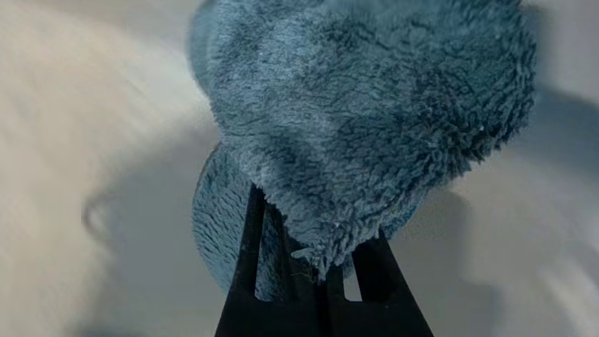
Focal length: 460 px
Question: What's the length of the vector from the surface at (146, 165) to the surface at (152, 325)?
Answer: about 102 mm

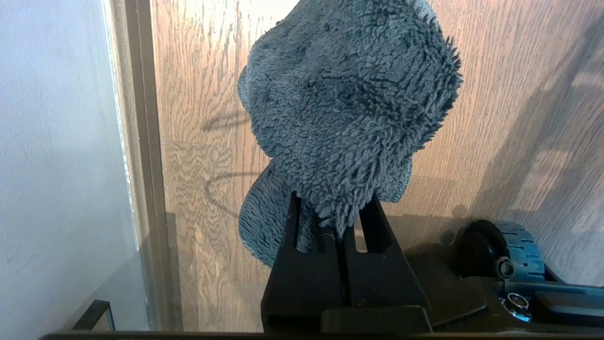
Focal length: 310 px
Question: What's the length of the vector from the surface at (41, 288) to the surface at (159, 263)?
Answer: about 274 mm

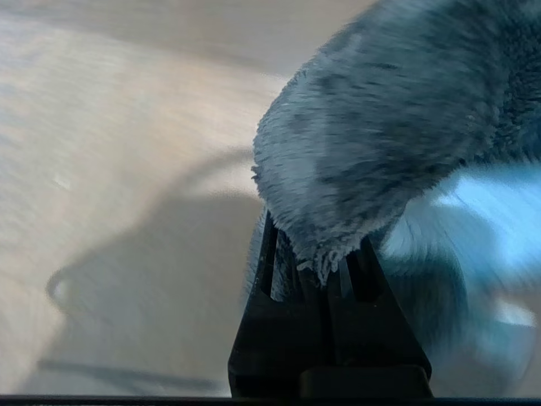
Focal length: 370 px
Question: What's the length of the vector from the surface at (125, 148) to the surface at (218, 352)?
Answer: about 120 mm

